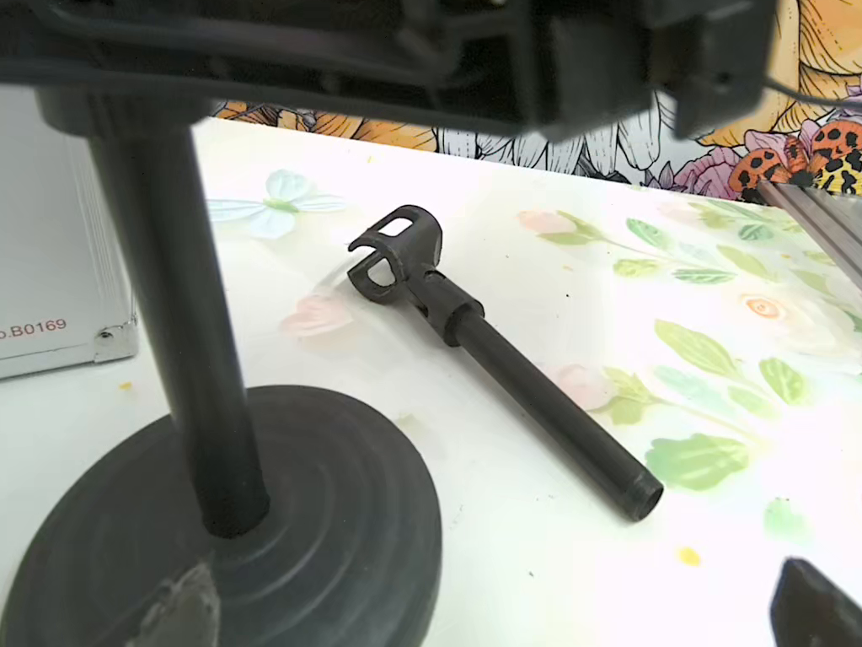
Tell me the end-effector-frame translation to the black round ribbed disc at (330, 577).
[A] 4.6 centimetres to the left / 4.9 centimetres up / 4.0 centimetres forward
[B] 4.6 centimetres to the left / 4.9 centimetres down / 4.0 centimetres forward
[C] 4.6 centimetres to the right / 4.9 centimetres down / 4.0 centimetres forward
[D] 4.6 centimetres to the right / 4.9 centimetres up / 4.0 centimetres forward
B
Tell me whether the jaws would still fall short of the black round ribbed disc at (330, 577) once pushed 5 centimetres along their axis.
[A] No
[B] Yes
A
